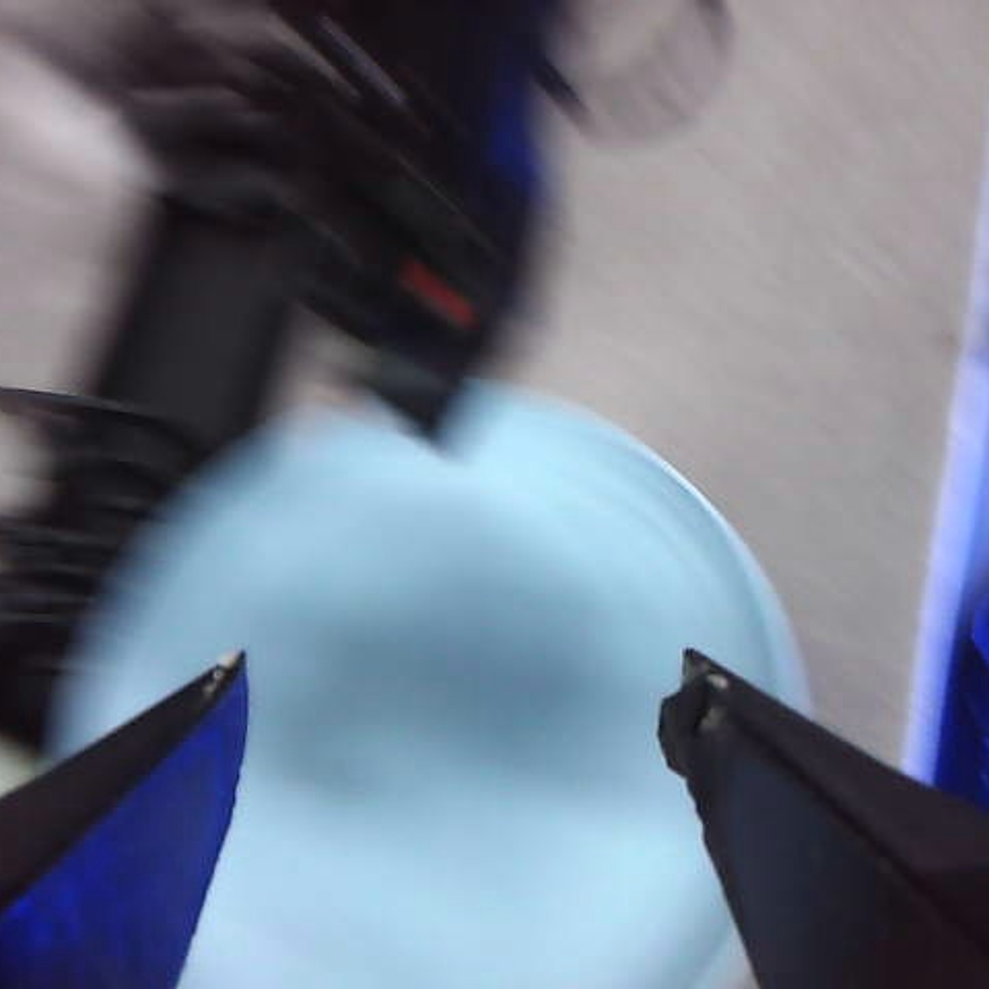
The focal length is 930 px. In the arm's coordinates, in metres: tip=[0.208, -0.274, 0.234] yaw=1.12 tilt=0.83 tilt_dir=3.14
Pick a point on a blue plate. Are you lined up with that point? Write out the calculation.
Blue plate: pixel (462, 619)
Where the gripper would land if lowered vertically: (738, 785)
Error right in the picture ≈ -0.083 m
Error up in the picture ≈ 0.057 m
Picture right, in the arm's axes = (cos(yaw), sin(yaw)) = (cos(1.12), sin(1.12)) = (0.436, 0.900)
Picture up, in the arm's axes = (-sin(yaw), cos(yaw)) = (-0.900, 0.436)
Move = error right * picture right + error up * picture up = -0.083 * (0.436, 0.900) + 0.057 * (-0.900, 0.436) = (-0.087, -0.050) m
Goal = tip + move = (0.208, -0.274) + (-0.087, -0.050) = (0.121, -0.324) m
Length of the move = sqrt((-0.087)^2 + (-0.050)^2) = 0.100 m
Lined up (within 0.02 m)? 0.100 >= 0.02, so no
